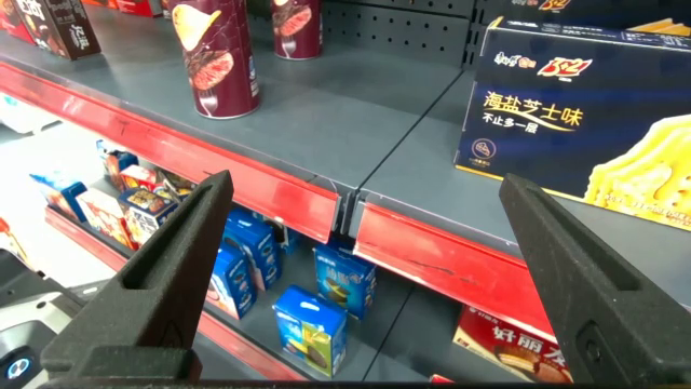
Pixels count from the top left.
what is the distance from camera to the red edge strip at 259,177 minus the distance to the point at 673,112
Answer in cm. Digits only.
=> 9.2
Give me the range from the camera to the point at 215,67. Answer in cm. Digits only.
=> 31.9
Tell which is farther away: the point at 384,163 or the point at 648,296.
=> point at 384,163
